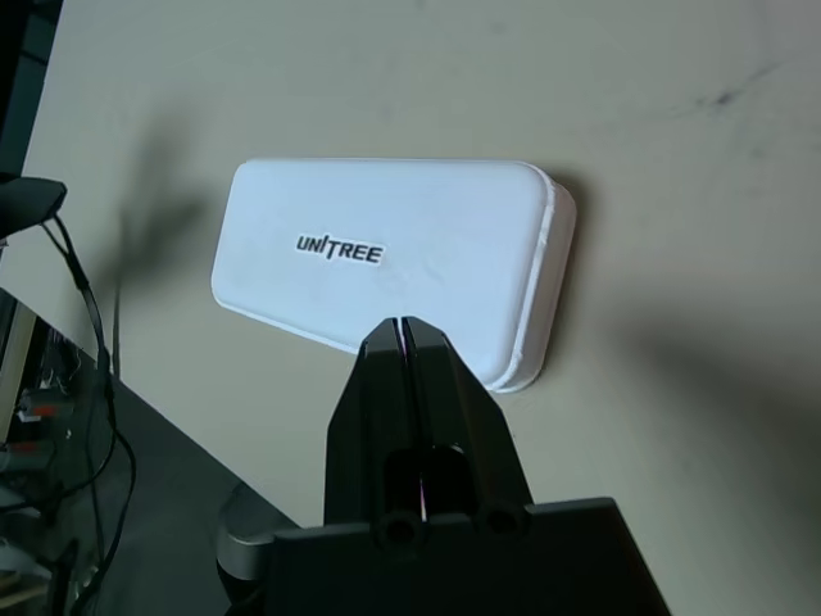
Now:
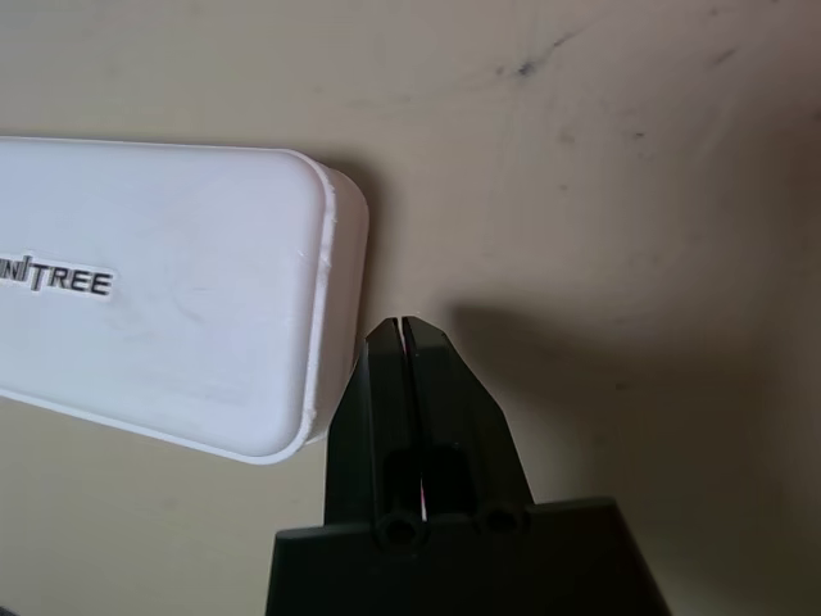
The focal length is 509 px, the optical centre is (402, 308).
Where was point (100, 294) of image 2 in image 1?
[373, 262]
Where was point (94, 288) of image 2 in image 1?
[369, 257]
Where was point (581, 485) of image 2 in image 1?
[754, 450]
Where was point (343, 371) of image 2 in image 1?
[543, 333]
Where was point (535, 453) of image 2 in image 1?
[709, 417]
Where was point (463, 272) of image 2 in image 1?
[654, 262]
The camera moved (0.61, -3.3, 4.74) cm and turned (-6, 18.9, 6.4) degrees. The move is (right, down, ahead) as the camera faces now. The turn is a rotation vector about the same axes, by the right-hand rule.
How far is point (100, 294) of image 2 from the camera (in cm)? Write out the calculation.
Same point in image 1: (373, 262)
Lens distortion: small
Without the rotation = (373, 262) rotated by (6, -18.9, -6.4) degrees = (184, 215)
Disparity in x = 184 - 100 = 84 px
Pixels from centre = 184 - 402 = -218 px
Depth = (focal length * move right - pixels from centre * move ahead) / disparity = (509 * 0.61 - (-218) * 4.74) / 84 = (310.49 - (-1033.32)) / 84 = 1343.81 / 84 = 16.0 cm
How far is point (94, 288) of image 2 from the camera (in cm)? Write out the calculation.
Same point in image 1: (369, 257)
Lens distortion: small
Without the rotation = (369, 257) rotated by (6, -18.9, -6.4) degrees = (179, 210)
Disparity in x = 179 - 94 = 85 px
Pixels from centre = 179 - 402 = -223 px
Depth = (focal length * move right - pixels from centre * move ahead) / disparity = (509 * 0.61 - (-223) * 4.74) / 85 = (310.49 - (-1057.02)) / 85 = 1367.51 / 85 = 16.1 cm
